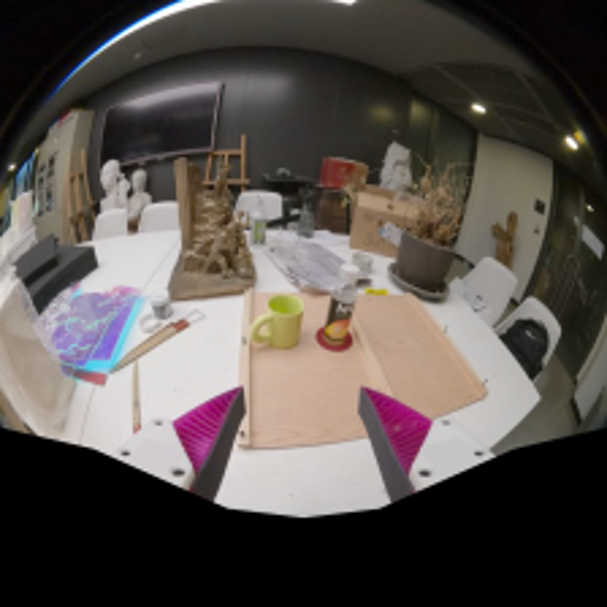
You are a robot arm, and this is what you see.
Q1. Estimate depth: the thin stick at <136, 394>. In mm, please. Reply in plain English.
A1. The distance from the camera to the thin stick at <136, 394> is 345 millimetres.

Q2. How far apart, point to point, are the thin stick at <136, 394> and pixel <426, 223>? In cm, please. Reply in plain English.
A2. In the real scene, the thin stick at <136, 394> and pixel <426, 223> are separated by 95.6 centimetres, point to point.

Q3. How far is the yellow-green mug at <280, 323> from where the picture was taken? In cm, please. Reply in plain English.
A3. From the viewpoint of this photo, the yellow-green mug at <280, 323> is 47.2 centimetres away.

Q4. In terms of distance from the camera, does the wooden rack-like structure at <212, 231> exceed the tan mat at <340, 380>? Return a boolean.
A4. True

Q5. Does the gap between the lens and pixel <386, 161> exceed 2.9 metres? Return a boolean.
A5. False

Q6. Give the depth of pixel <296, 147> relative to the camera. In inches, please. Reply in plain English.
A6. From the viewpoint of this photo, pixel <296, 147> is 85.2 inches away.

